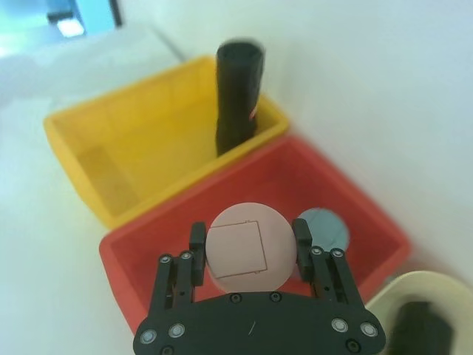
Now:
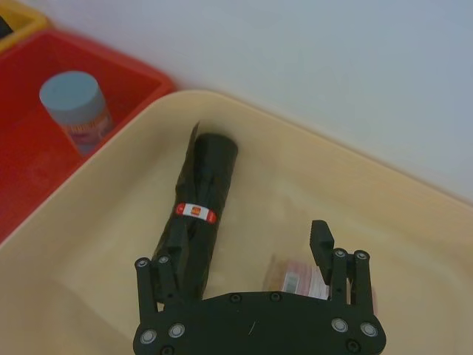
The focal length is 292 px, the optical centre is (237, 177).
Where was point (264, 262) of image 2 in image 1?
out of view
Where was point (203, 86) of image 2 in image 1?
[437, 257]
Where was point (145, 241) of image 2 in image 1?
out of view
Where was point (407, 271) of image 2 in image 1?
out of view
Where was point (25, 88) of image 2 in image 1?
[248, 181]
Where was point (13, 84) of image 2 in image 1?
[244, 179]
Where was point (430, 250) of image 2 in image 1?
out of view
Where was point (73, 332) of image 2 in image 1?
out of view
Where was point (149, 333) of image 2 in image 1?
on the gripper
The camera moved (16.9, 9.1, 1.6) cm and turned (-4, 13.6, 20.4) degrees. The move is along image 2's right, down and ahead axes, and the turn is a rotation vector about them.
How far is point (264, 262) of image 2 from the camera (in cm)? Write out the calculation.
Same point in image 1: out of view, so can't triangulate
Estimated depth ≈ 26.8 cm
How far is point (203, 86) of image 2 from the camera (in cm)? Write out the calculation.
Same point in image 1: (437, 257)
Lens distortion: small
Without the rotation = (437, 257) rotated by (4, -13.6, -20.4) degrees = (357, 174)
Disparity in x = 357 − 203 = 154 px
Pixels from centre = 357 − 237 = 120 px
Depth = (focal length × move right − pixels from centre × move ahead) / disparity = (292 × 16.9 − 120 × 1.6) / 154 = (4934.8 − 192) / 154 = 4742.8 / 154 = 30.8 cm
